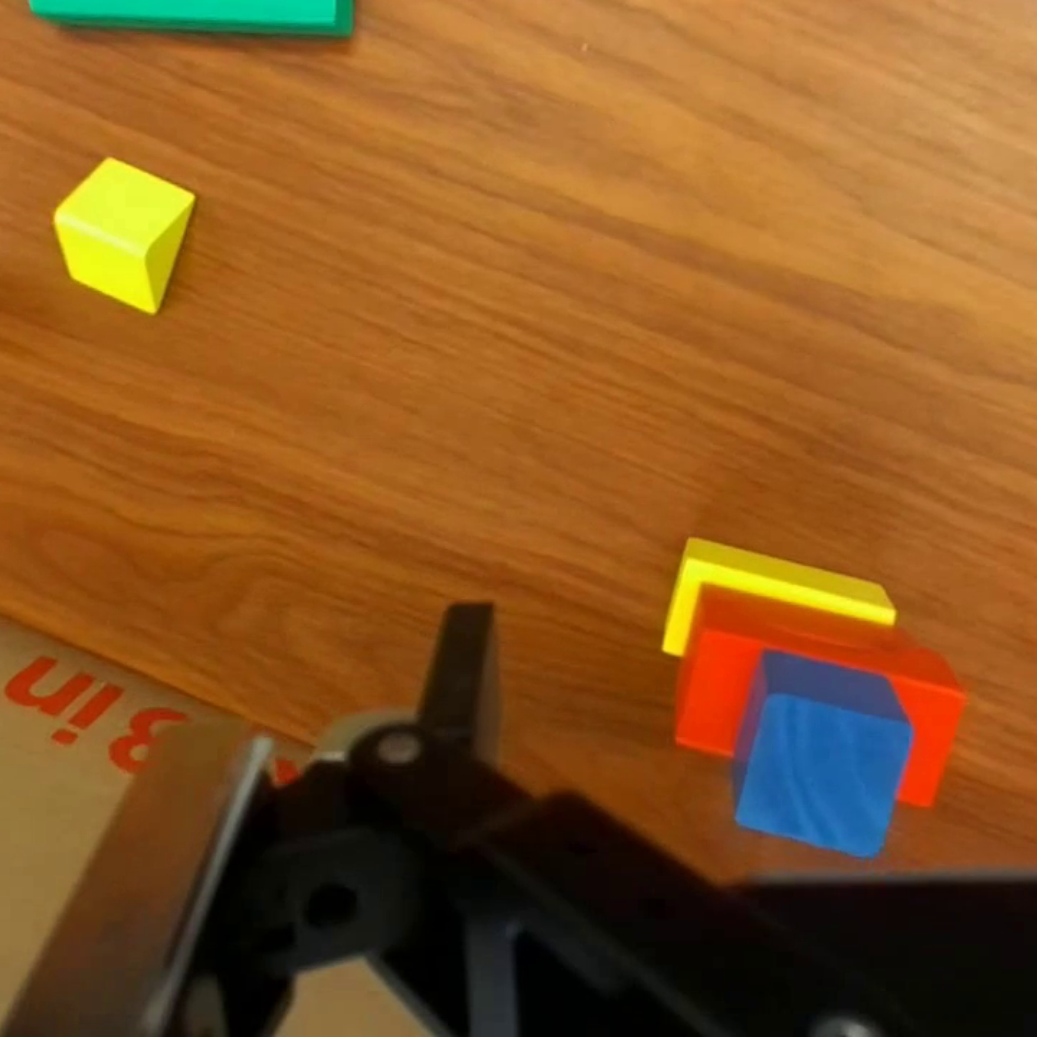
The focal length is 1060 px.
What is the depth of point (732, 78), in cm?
29.6
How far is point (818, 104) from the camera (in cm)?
29.5
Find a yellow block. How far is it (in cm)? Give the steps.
Position in the image: (120, 221)
Endpoints: (94, 288), (144, 171)
Size in the image = √((144 - 94)² + (288 - 171)²) = 127 px
True size ≈ 3.8 cm
Distance = focal length · true size / size in the image = 1060 · 3.8 / 127 = 31.7 cm
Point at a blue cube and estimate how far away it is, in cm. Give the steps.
Position in the image: (823, 736)
Endpoints: (800, 839), (843, 668)
Size in the image = √((843 - 800)² + (839 - 668)²) = 176 px
True size ≈ 3.7 cm
Distance = focal length · true size / size in the image = 1060 · 3.7 / 176 = 22.3 cm
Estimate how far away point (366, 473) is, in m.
0.330
